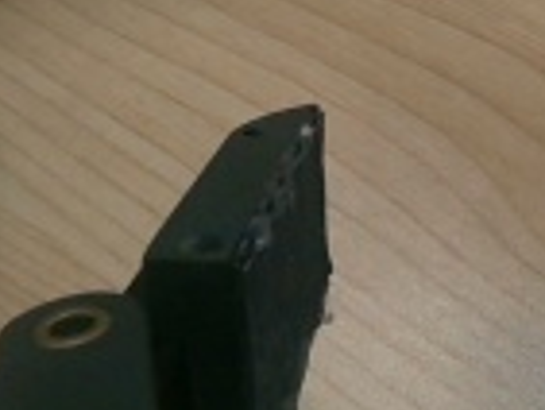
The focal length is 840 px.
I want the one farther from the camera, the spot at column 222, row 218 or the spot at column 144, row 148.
The spot at column 144, row 148.
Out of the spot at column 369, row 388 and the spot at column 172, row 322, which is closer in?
The spot at column 172, row 322.
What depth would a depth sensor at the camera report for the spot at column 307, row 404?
13.8cm.
